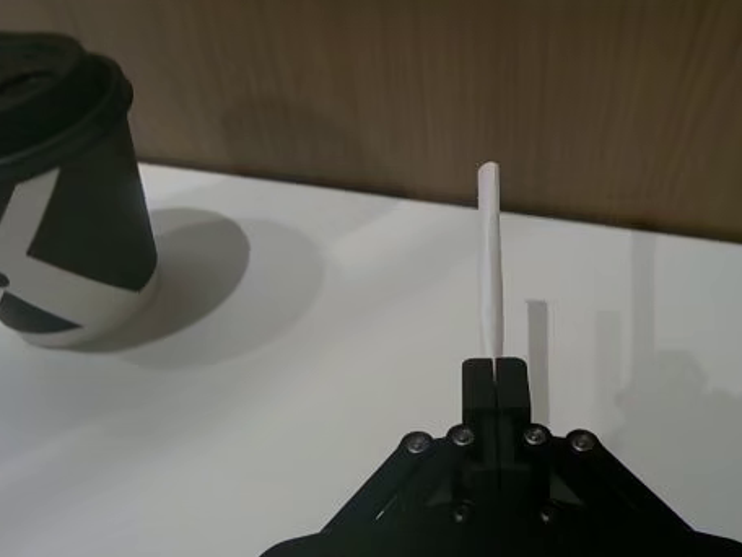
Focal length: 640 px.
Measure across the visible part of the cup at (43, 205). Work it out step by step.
True size: about 12.0 cm
Edge pixels: (43, 35), (43, 344)
Size in the image = 344 - 35 = 309 px
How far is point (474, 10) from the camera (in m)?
0.269
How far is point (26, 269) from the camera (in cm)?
22.5
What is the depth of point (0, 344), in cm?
26.3
